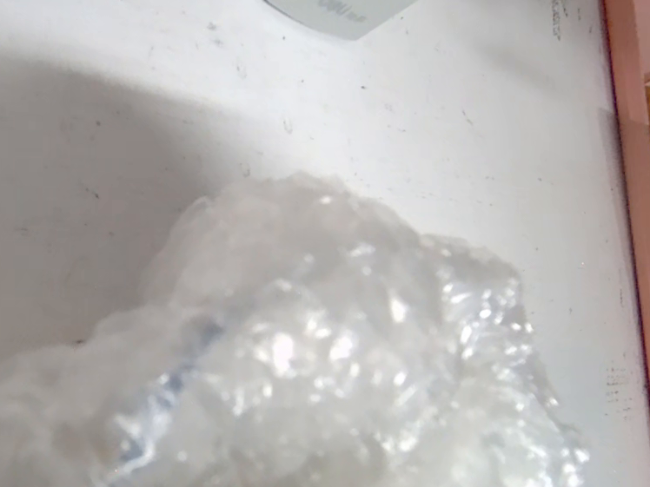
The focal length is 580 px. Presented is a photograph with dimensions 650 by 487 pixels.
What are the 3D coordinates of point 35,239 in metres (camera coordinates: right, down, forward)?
(-0.054, -0.002, 0.103)

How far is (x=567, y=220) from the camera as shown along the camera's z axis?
1.167 ft

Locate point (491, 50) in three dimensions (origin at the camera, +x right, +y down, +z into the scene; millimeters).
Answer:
(63, -74, 300)

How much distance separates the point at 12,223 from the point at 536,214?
0.264 meters

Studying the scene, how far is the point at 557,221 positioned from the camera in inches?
13.52

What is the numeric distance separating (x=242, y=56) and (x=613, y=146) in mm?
330

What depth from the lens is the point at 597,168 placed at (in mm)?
406

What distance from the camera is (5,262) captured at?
0.097m

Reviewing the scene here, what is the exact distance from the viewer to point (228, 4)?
0.162 metres

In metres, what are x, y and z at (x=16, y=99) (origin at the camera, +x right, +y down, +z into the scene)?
(-0.058, -0.027, 0.104)

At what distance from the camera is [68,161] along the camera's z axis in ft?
0.366

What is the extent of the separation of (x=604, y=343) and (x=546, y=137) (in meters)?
0.114

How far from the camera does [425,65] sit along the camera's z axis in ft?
0.806

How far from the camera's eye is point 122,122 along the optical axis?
0.124m

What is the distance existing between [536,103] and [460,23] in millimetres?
78

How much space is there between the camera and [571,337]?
339 millimetres
